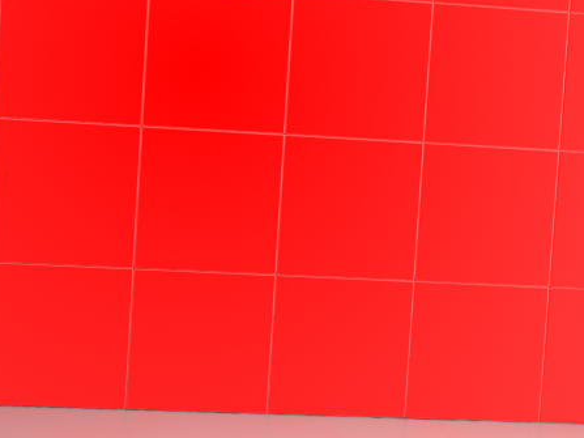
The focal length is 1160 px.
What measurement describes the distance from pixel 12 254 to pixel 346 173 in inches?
47.1

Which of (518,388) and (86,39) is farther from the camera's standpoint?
(518,388)

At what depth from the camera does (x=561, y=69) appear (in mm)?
4127

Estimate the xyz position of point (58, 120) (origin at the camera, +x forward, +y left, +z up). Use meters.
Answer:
(4.01, 0.81, 0.34)

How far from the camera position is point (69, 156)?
13.2 ft

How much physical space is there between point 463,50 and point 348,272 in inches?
35.2

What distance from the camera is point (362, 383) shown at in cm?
421

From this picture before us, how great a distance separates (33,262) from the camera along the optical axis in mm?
4060

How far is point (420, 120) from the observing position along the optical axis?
13.5 ft

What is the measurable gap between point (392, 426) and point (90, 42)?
171 cm

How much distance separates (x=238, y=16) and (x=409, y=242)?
1.01 meters

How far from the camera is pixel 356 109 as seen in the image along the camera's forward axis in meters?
4.08

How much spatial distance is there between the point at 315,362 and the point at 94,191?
99cm

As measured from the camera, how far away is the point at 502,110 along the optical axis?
4.13 m

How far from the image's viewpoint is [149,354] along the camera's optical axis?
4138 mm

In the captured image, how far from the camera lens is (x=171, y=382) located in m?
4.15

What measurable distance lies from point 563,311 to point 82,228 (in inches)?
69.1

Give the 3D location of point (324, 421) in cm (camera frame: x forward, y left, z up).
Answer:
(415, -12, -71)

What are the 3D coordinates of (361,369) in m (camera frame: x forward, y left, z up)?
(4.21, -0.25, -0.54)
